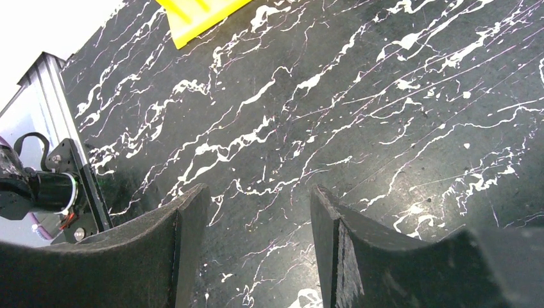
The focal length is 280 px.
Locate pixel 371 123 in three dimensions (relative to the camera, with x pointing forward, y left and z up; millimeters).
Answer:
(287, -102, 34)

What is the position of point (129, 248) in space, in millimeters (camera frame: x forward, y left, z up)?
(66, 34, -22)

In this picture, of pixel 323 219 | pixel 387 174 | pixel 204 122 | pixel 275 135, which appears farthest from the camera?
pixel 204 122

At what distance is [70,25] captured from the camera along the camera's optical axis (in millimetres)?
543

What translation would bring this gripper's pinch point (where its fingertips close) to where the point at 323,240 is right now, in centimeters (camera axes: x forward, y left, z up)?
(-4.1, -2.8, -1.5)

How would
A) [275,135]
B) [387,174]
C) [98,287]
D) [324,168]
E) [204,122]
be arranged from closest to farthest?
[98,287] → [387,174] → [324,168] → [275,135] → [204,122]

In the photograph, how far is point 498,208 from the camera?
0.233 meters

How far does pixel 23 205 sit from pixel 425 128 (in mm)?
498

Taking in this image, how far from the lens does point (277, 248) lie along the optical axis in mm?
302

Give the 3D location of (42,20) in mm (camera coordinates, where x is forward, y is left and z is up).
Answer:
(512, 429, 254)

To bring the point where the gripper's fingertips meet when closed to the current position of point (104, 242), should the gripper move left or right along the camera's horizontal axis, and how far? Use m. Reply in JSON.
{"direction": "left", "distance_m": 0.035}

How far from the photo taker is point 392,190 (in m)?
0.268

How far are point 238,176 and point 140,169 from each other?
0.165 metres

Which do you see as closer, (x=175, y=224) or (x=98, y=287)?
(x=98, y=287)

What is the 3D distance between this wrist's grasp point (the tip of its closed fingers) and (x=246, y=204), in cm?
18.2

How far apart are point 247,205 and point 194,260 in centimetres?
20.7

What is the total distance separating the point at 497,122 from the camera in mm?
244

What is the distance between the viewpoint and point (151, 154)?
401mm

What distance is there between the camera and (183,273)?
0.337 ft

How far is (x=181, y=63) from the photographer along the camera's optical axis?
0.411 meters

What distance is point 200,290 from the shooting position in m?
0.329

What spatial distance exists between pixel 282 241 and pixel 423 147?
170mm

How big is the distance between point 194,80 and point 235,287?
27.7 centimetres

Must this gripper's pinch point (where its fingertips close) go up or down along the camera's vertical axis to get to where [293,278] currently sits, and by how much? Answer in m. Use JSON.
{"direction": "down", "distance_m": 0.109}

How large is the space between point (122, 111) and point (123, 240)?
43.3 centimetres

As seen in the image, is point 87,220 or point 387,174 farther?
point 87,220

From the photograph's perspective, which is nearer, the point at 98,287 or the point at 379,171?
the point at 98,287
